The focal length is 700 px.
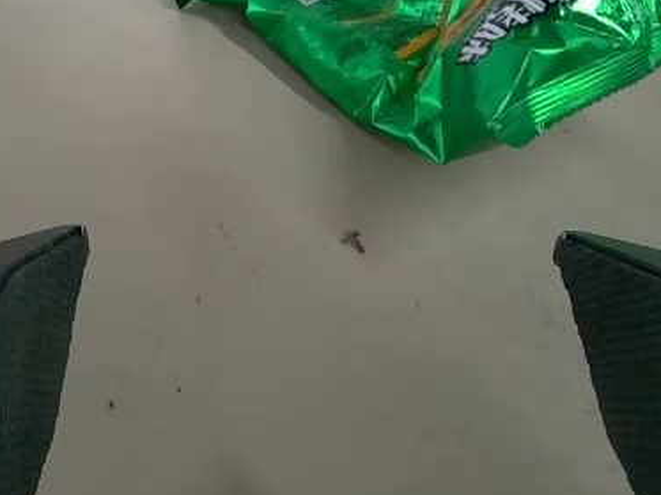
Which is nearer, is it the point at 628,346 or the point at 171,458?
the point at 628,346

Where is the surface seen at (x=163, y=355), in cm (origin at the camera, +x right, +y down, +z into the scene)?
(-3.4, 2.2, 14.0)

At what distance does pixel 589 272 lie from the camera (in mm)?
100

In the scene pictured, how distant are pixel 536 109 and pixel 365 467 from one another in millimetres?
110

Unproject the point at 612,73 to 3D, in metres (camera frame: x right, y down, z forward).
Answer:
(0.079, -0.049, 0.204)

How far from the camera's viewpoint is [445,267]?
0.18 m

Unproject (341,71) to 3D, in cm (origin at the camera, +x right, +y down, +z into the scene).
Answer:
(0.3, -5.5, 21.9)

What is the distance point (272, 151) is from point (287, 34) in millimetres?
56

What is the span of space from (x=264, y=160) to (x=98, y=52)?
2.65 inches

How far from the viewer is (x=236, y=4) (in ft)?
0.80

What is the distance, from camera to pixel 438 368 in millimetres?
157

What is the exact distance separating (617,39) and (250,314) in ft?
0.43

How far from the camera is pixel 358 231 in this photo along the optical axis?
0.18 metres

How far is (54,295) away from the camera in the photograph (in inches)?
3.33

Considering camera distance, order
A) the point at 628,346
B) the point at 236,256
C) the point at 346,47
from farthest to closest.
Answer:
the point at 346,47 > the point at 236,256 > the point at 628,346

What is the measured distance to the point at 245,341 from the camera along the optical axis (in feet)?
0.49

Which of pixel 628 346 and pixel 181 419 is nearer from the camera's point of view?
pixel 628 346

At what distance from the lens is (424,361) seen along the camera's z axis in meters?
0.16

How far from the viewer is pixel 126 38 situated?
217 mm

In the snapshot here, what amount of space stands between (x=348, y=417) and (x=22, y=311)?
8.2 centimetres

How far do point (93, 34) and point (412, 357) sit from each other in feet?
0.47

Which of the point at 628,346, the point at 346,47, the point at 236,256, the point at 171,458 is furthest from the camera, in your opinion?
the point at 346,47

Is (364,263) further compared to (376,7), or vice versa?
(376,7)
